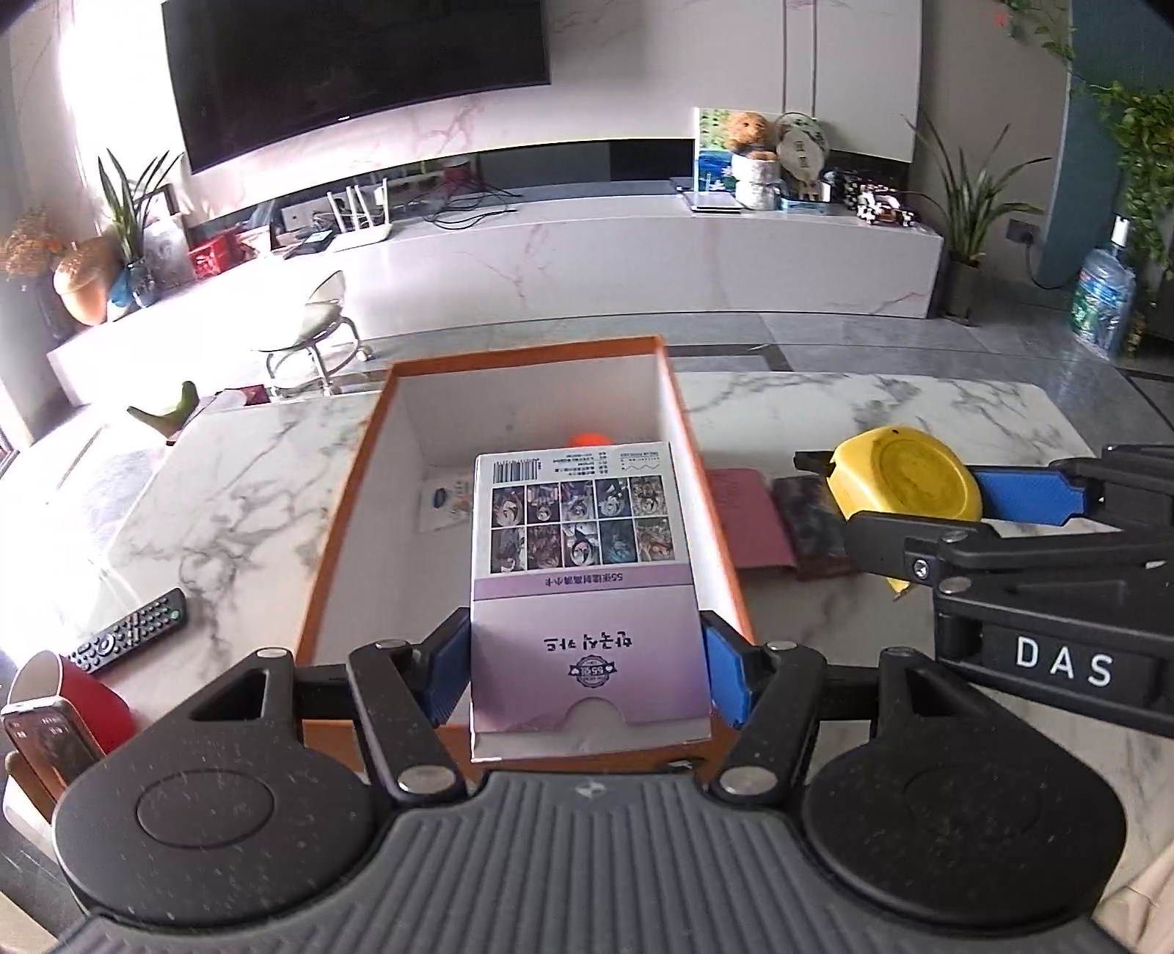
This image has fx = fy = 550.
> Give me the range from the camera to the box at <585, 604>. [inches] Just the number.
5.4
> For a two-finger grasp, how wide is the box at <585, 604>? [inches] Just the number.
2.3
